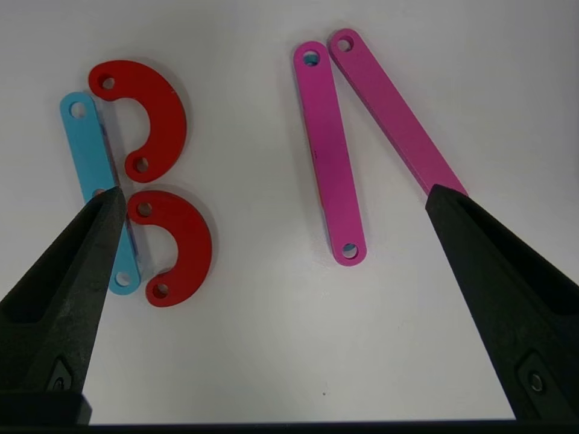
**From this vantage point, how far off is the blue strip at pixel column 90, row 156 in centimetres? Digits only.**
21.3

**Can you tell how far the spot at column 441, row 408 is from the camera in centimetres? Digits only.**
26.4

**Camera-to-spot at column 284, row 123 range in centimetres? Digits only.**
23.3

